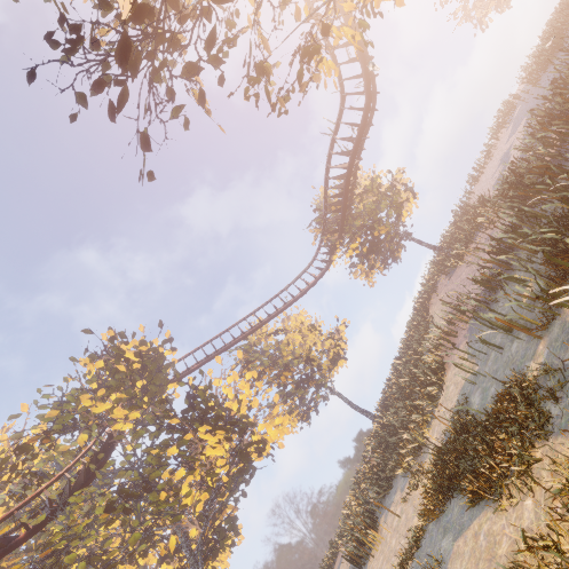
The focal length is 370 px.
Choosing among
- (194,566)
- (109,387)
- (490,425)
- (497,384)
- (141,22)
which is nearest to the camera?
(141,22)

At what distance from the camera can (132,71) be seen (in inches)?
234

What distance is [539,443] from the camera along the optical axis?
20.3 feet

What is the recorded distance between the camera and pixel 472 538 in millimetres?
7333

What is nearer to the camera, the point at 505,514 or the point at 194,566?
the point at 505,514

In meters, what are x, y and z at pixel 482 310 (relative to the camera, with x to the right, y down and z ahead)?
(8.00, 1.01, 14.53)

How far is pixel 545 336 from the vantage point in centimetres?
781

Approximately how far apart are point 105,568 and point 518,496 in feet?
62.6

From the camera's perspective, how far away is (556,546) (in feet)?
14.5

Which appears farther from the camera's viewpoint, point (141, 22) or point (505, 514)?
point (505, 514)

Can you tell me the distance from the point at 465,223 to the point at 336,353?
49.1 feet

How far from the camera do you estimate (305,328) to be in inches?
1282

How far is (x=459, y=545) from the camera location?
25.6ft

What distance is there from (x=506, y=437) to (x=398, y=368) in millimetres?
22200

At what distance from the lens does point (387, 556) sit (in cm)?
1370

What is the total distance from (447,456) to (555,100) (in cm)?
1255

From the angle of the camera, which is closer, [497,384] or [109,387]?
[497,384]

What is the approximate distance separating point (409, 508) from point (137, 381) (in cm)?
1698

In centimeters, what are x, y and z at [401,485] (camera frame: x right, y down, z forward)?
(522, 887, 1664)

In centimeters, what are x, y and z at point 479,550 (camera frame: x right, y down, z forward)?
(355, 480, 683)

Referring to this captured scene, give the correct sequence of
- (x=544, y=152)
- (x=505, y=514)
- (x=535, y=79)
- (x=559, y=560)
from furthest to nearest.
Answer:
(x=535, y=79) > (x=544, y=152) > (x=505, y=514) > (x=559, y=560)

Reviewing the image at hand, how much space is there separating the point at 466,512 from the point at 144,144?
34.1ft

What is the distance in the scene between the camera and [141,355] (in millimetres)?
24131
